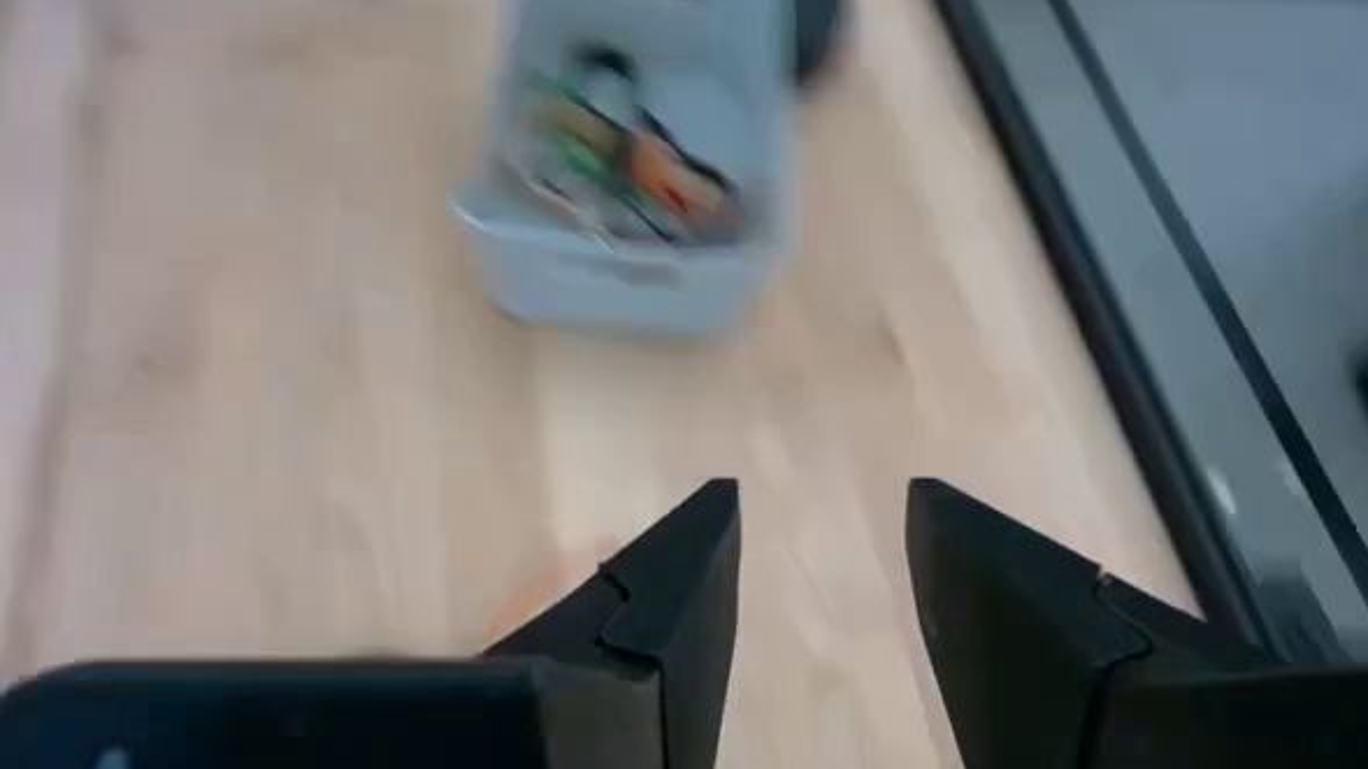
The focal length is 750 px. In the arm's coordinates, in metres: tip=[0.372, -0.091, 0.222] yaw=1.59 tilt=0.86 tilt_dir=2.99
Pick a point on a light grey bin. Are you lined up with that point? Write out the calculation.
Light grey bin: at (704, 40)
Going straight down, the gripper lands at: (667, 678)
Gap right in the image ~ 0.000 m
Gap up in the image ~ 0.332 m
Image right, in the arm's axes = (cos(yaw), sin(yaw)) = (cos(1.59), sin(1.59)) = (-0.019, 1.000)
Image up, in the arm's axes = (-sin(yaw), cos(yaw)) = (-1.000, -0.019)
Move = gap right * image right + gap up * image up = 0.000 * (-0.019, 1.000) + 0.332 * (-1.000, -0.019) = (-0.332, -0.006) m
Goal = tip + move = (0.372, -0.091) + (-0.332, -0.006) = (0.040, -0.097) m
Length of the move = sqrt((-0.332)**2 + (-0.006)**2) = 0.332 m
Lined up (within 0.02 m)? 0.332 >= 0.02, so no
